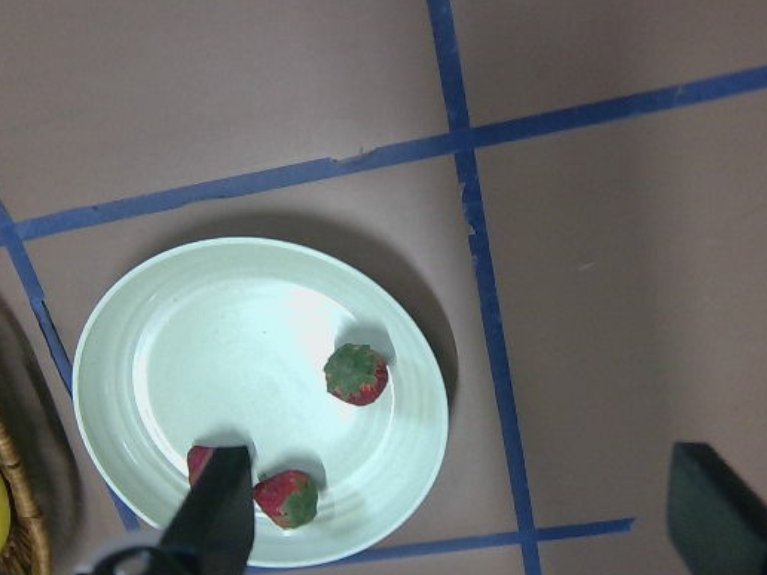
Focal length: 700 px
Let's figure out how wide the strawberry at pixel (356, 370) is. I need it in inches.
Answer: 1.2
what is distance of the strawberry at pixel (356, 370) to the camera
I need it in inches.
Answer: 13.4
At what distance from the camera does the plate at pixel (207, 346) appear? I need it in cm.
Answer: 36.7
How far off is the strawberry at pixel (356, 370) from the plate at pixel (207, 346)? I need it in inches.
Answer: 3.4
